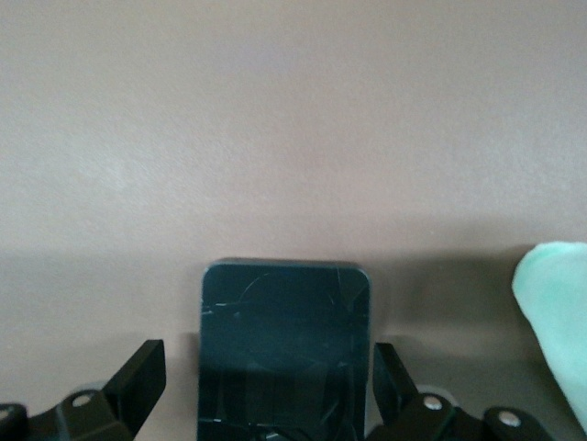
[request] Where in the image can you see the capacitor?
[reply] not in this picture
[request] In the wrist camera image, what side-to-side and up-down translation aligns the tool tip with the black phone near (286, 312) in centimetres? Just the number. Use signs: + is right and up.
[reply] [0.7, 2.1]
